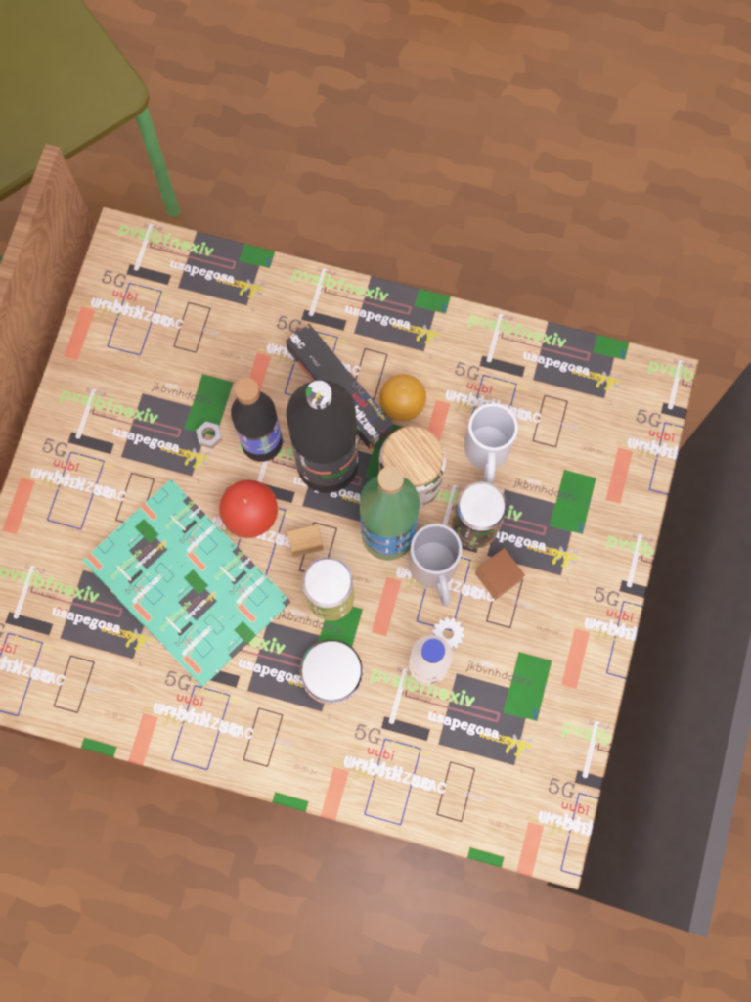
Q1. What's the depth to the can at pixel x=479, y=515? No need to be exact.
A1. 6 ft.

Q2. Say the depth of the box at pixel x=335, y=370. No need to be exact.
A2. 6 ft.

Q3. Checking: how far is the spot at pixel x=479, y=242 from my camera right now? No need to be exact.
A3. 9 ft.

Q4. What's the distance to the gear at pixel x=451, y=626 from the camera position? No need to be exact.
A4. 6 ft.

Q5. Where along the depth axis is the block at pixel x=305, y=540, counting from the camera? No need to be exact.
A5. 6 ft.

